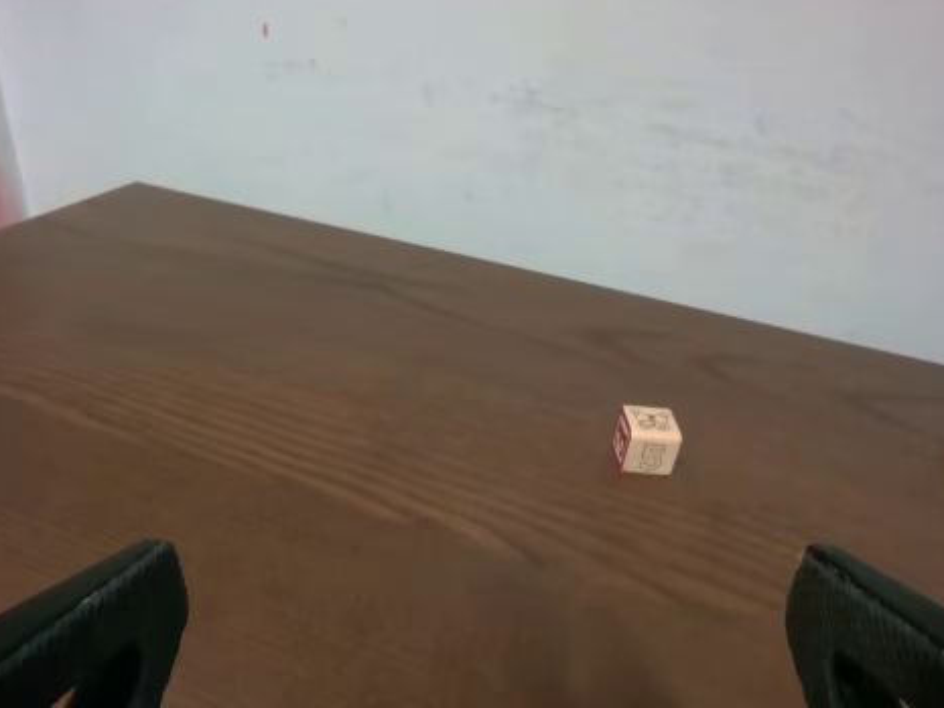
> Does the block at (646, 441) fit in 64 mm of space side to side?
Yes.
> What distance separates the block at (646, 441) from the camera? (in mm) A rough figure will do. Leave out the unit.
379
